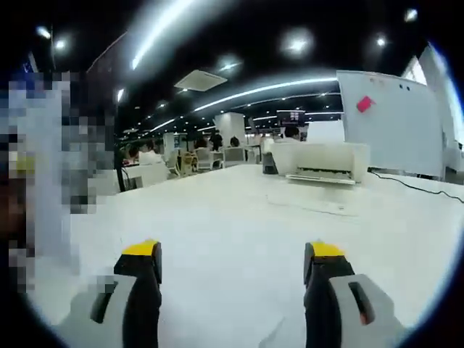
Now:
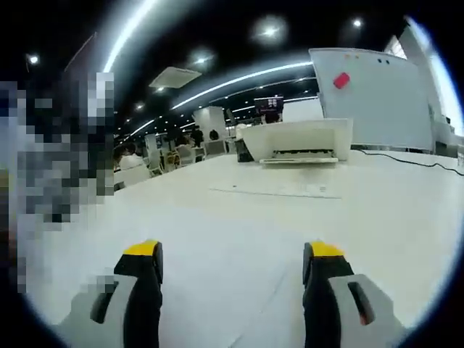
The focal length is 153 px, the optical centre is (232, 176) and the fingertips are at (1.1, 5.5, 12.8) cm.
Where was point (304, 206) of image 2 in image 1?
[325, 221]
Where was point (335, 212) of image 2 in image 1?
[349, 228]
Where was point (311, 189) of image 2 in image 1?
[330, 206]
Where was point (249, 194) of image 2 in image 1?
[271, 206]
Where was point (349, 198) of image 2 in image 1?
[364, 217]
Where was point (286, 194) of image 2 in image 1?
[306, 209]
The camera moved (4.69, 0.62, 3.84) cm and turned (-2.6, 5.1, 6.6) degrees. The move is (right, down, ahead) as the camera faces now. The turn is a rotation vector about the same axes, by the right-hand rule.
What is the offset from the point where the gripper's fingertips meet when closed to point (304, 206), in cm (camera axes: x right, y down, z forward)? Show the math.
Same point in image 1: (325, 221)
Lens distortion: too large to triangulate
Depth by eye: about 21.5 cm
Right of the camera: about 11.1 cm
Down from the camera: about 4.7 cm
From the fingertips = (right, down, depth) - fingertips = (11.1, 4.7, 21.5) - (1.1, 5.5, 12.8) = (10.0, -0.8, 8.7) cm
Between the fingers? no
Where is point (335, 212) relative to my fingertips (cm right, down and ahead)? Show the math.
Same point in image 1: (349, 228)
Lens distortion: too large to triangulate
Depth by eye: about 17.4 cm
Right of the camera: about 14.4 cm
Down from the camera: about 5.1 cm
From the fingertips = (right, down, depth) - fingertips = (14.4, 5.1, 17.4) - (1.1, 5.5, 12.8) = (13.3, -0.4, 4.6) cm
Between the fingers? no
